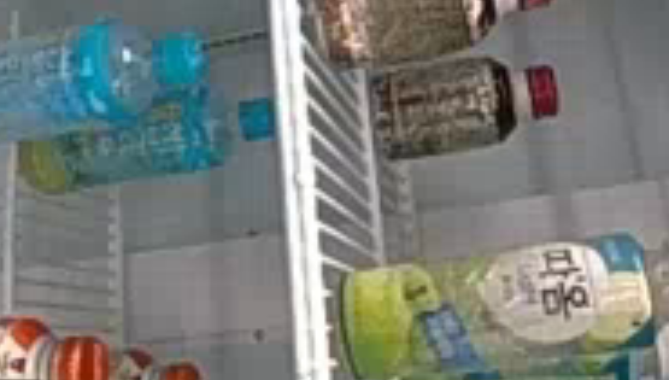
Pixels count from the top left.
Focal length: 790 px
- I'd like to know the distance between point (424, 153) and point (634, 103). Give it in centimeters.
- 23.0 centimeters
- Can you tell how far point (146, 320) is from the camera? Give it in centimeters.
- 74.3 centimeters
- closer one? point (464, 309) / point (591, 179)
- point (464, 309)
- Given point (280, 273) and point (424, 153), return the one farther from the camera.
- point (280, 273)
- Measure point (464, 309) to point (591, 179), straight line. Give it in centimeters.
- 35.0 centimeters
- Could you estimate how far point (634, 103) is from the camera? Give it in centimeters.
- 67.8 centimeters
- In this image, is point (518, 186) over 100 centimeters away from the camera? Yes or no?
- no
